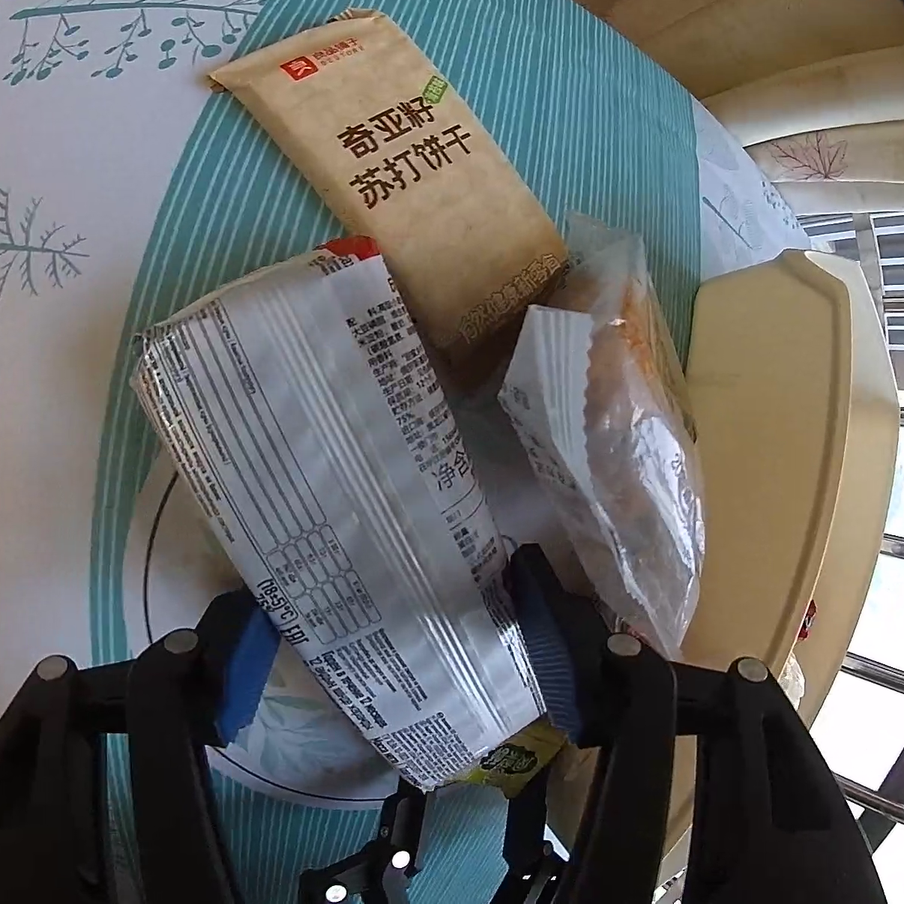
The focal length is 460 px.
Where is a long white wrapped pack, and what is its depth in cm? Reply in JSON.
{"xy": [324, 470], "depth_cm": 9.3}
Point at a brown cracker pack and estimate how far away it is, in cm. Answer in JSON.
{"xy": [408, 176], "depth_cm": 11.8}
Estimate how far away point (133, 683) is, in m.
0.062
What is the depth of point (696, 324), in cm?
18.5
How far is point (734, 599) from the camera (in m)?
0.133
